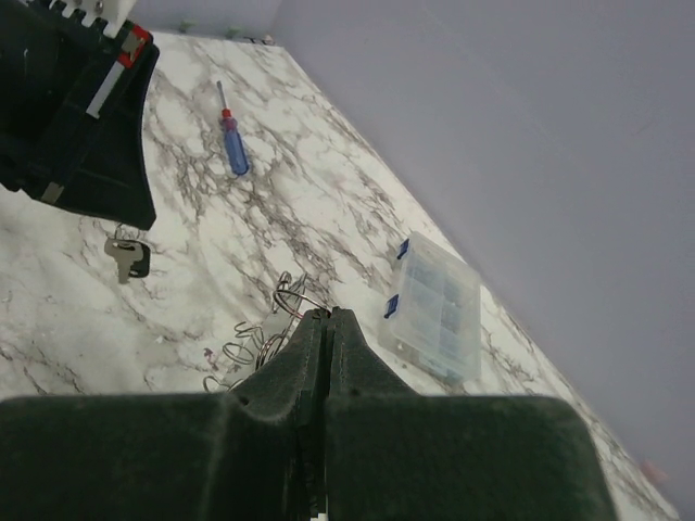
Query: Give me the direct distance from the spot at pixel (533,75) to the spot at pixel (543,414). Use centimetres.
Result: 70.4
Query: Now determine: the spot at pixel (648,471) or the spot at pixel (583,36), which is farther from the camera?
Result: spot at pixel (648,471)
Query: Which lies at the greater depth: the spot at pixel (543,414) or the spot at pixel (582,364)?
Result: spot at pixel (582,364)
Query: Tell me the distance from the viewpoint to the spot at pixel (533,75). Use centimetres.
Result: 62.1
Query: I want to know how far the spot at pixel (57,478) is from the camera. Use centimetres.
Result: 2.9
